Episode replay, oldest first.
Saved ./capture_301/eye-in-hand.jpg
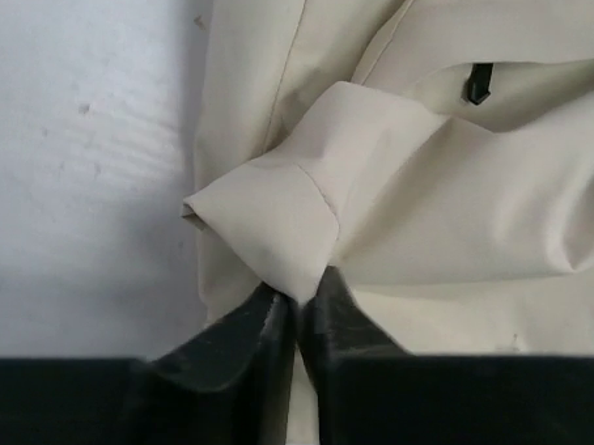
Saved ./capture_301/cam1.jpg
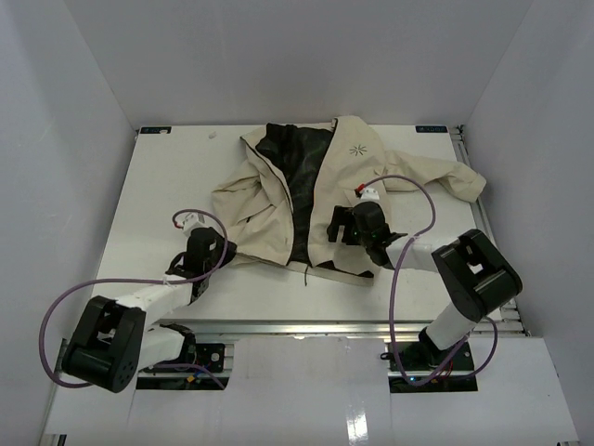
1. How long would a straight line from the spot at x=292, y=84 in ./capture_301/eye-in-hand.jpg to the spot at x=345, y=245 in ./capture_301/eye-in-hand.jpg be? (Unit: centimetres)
5.1
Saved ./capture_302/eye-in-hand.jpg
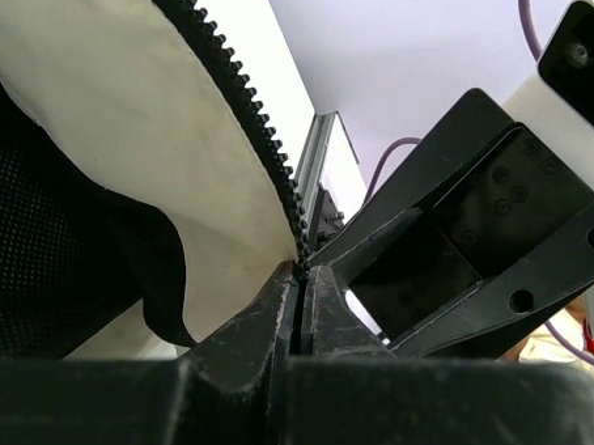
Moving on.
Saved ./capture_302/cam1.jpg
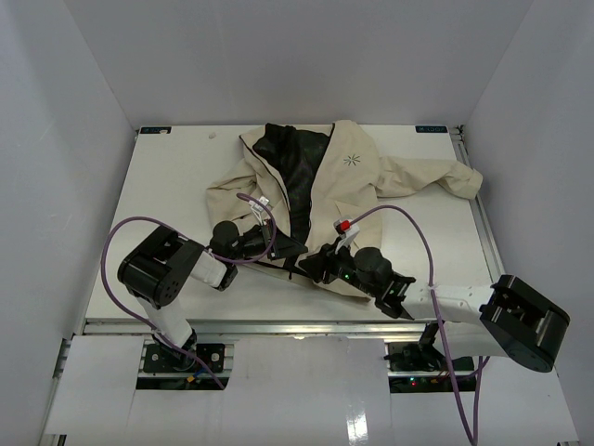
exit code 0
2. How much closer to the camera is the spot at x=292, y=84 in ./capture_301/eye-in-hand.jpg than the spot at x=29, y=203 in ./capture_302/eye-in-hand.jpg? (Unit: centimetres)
4.0
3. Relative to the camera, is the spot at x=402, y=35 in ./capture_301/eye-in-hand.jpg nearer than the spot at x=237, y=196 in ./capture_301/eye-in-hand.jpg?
no
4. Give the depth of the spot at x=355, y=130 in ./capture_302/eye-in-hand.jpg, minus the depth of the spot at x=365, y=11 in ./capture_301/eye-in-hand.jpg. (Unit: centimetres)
60.9
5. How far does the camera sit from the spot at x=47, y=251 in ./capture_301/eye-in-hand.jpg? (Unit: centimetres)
14.2
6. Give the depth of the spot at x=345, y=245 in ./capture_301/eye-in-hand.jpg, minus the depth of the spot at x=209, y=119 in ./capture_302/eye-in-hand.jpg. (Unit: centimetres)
2.8
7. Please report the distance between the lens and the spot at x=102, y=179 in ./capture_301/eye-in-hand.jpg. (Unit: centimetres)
14.7
